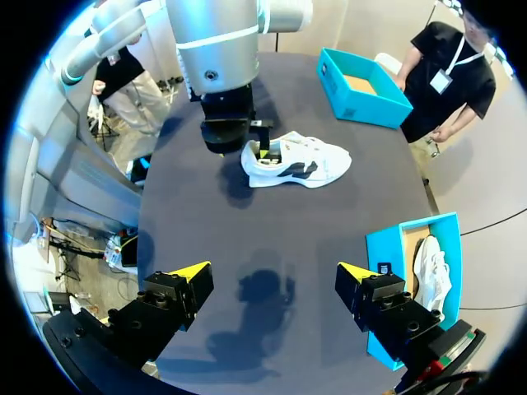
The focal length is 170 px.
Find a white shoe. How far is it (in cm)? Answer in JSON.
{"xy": [296, 160], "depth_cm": 37.0}
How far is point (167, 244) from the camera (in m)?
0.39
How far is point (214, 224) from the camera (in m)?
0.41
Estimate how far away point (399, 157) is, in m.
0.51
